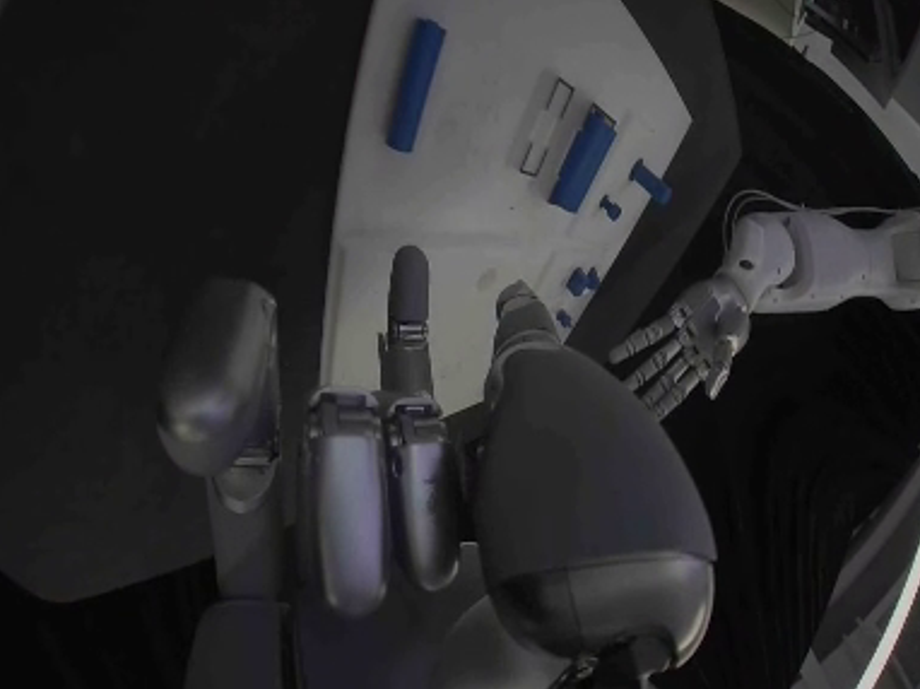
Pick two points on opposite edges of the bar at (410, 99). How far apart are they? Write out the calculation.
Physical span ≈ 4.8 cm
Endpoints: (397, 148), (432, 23)
Apparent span = √((432 − 397)² + (148 − 23)²) = 130 px
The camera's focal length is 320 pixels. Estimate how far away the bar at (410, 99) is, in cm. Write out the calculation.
Depth = focal length × physical span / apparent span = 320 × 4.8 / 130 = 11.8 cm
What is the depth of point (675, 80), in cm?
23.9
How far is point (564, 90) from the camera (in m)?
0.172
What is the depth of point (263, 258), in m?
0.152
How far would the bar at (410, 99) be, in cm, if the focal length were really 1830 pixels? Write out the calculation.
Depth = focal length × physical span / apparent span = 1830 × 4.8 / 130 = 67.6 cm
